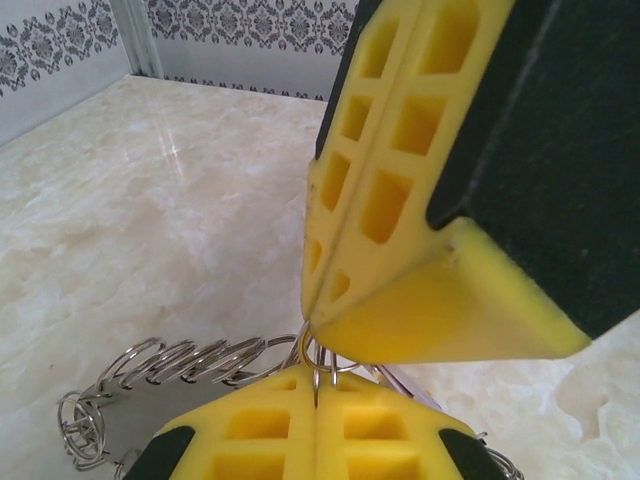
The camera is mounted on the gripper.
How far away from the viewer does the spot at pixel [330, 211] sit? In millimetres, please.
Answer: 73 millimetres.
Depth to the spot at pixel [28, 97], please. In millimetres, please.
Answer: 537 millimetres.
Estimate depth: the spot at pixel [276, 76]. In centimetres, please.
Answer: 63.8 centimetres.
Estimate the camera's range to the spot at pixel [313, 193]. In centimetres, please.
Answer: 8.2 centimetres.
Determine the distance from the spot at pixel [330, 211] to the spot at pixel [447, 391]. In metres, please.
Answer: 0.215 metres.
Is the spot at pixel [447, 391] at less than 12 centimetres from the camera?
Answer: No.
